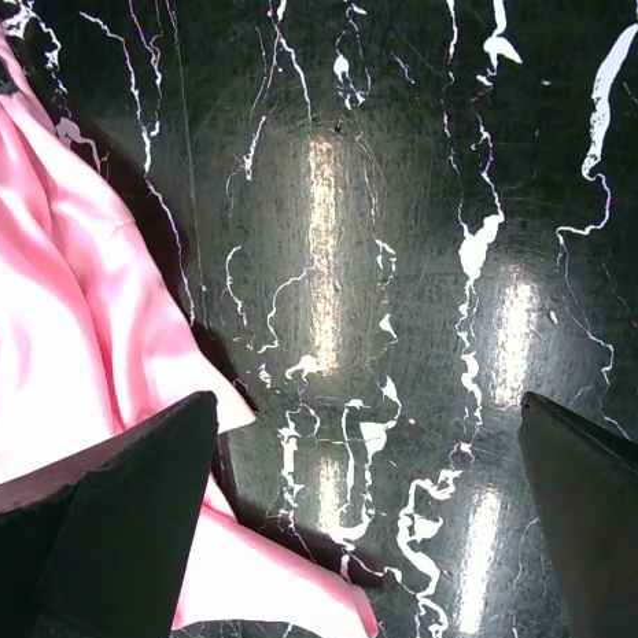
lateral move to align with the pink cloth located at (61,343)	Left by 145 mm.
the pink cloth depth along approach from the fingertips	79 mm.
